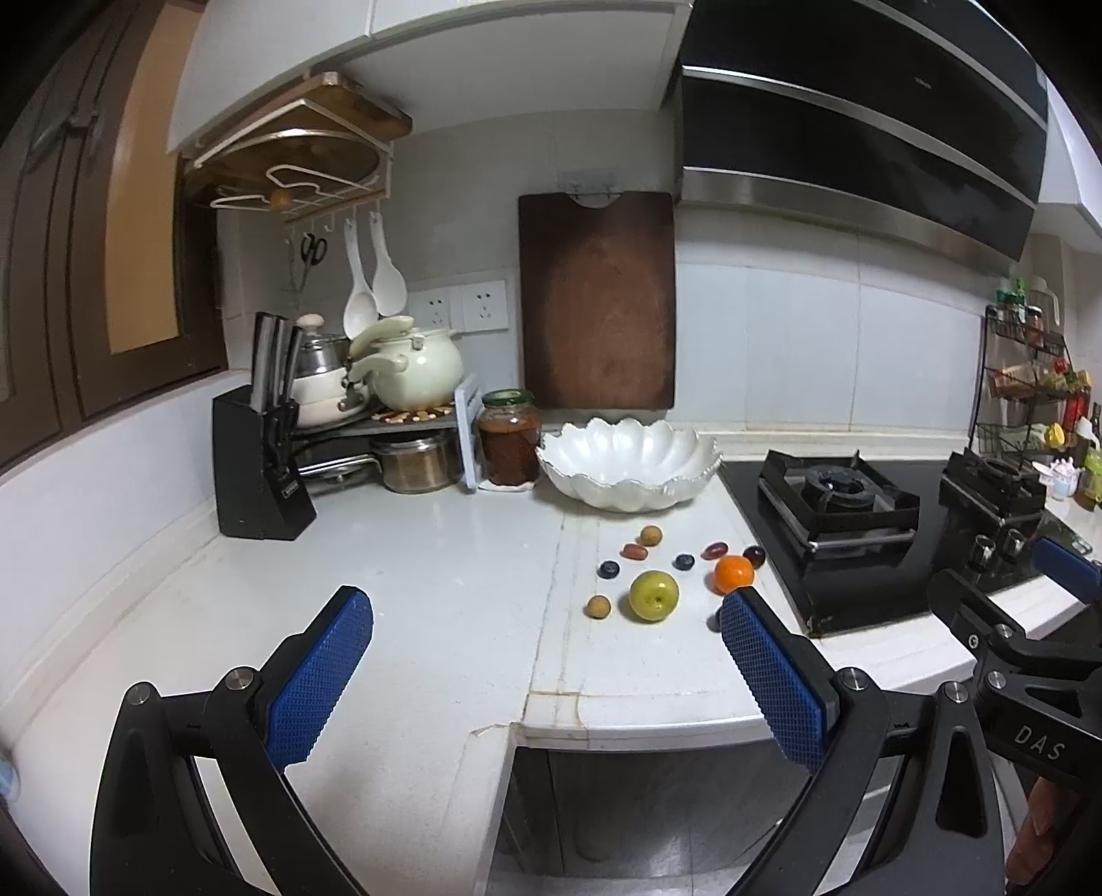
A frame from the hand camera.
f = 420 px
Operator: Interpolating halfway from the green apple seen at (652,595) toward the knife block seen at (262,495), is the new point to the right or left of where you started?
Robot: left
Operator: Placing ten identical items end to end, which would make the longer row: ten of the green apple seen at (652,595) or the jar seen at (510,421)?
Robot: the jar
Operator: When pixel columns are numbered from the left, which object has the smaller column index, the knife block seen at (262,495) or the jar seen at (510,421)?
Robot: the knife block
